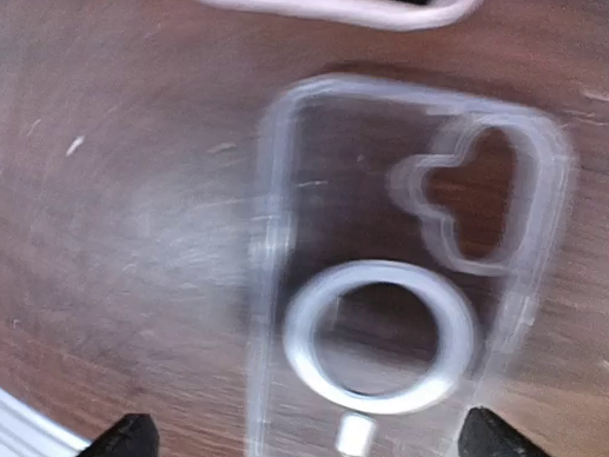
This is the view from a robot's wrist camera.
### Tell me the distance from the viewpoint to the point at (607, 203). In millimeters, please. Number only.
96

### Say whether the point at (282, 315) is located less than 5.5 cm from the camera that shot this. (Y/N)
N

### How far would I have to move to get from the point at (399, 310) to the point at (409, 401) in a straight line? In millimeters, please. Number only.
36

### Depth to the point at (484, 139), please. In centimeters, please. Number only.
9.9

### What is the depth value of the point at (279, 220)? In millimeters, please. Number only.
117

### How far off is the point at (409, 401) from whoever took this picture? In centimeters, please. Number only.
12.5

